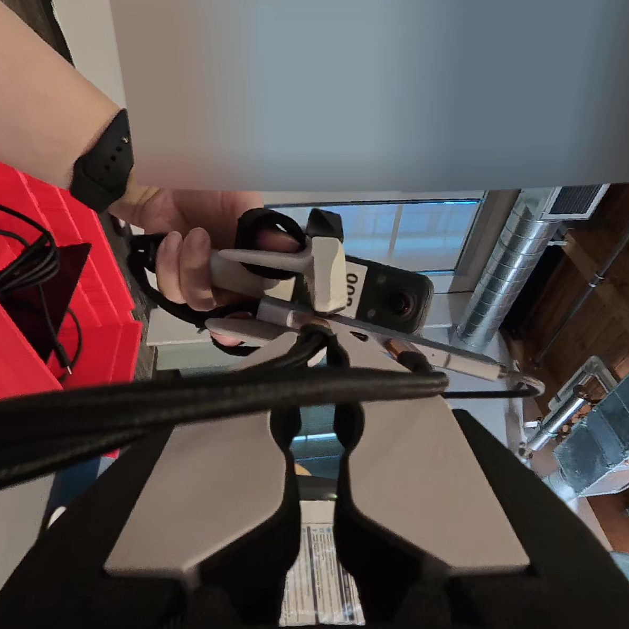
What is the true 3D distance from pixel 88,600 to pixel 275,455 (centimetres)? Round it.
My estimate is 4 centimeters.
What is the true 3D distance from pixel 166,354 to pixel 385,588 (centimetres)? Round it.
My estimate is 404 centimeters.
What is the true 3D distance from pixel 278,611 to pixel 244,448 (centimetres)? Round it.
My estimate is 49 centimeters.
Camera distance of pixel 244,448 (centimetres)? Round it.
I'd estimate 8 centimeters.
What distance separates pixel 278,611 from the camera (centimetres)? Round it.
It's roughly 46 centimeters from the lens.
